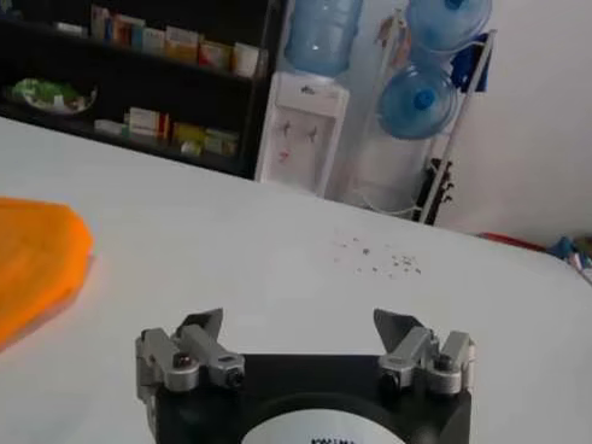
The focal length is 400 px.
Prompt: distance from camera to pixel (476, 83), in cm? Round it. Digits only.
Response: 144

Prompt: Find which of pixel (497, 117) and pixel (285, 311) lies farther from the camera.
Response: pixel (497, 117)

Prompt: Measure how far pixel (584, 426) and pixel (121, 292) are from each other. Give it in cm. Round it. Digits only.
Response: 41

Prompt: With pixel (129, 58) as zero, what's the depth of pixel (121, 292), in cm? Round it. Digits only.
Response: -149

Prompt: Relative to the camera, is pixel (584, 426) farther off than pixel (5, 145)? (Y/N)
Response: N

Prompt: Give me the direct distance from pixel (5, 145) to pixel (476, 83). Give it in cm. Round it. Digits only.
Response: 144

